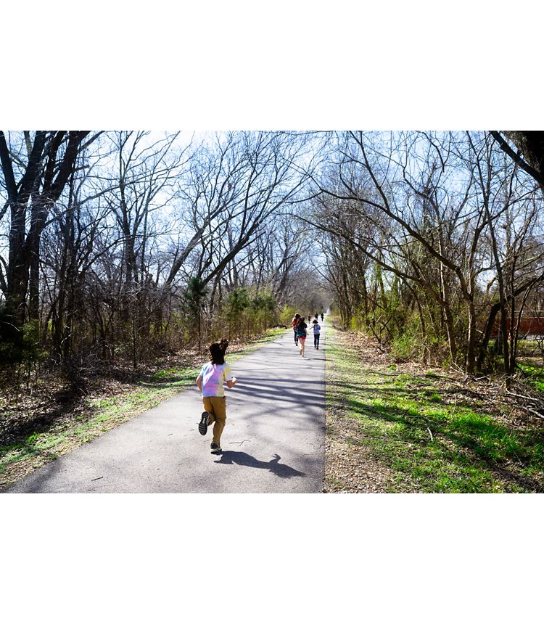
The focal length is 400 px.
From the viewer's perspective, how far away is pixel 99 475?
3783mm

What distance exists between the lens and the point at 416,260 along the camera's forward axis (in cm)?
1007

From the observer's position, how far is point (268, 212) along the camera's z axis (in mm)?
16516

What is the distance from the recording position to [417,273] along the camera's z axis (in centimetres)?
1038

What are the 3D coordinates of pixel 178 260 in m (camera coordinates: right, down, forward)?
(-3.77, -2.10, 16.03)

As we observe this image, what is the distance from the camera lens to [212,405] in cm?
434

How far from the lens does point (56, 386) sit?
7.30m

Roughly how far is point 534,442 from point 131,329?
369 inches

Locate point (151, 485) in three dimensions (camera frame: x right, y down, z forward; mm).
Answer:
(-1081, 1555, 3543)

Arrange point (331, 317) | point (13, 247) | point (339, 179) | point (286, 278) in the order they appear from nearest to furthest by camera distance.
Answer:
point (13, 247) < point (339, 179) < point (286, 278) < point (331, 317)

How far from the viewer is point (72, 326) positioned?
30.3ft

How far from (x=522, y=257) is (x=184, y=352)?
1081 centimetres

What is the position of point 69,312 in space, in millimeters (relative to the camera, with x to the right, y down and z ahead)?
(-4600, 8, 9016)

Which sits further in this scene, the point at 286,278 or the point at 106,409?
the point at 286,278

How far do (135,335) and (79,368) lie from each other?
2.77 meters

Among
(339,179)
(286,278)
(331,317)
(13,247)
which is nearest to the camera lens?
(13,247)

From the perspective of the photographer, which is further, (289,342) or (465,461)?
(289,342)

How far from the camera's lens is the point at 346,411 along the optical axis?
623 centimetres

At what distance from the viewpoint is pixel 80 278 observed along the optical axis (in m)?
9.06

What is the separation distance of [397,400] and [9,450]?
18.7 ft

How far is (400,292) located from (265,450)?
11.7 meters

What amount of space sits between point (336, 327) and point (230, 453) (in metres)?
33.2

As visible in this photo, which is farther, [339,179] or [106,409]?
[339,179]
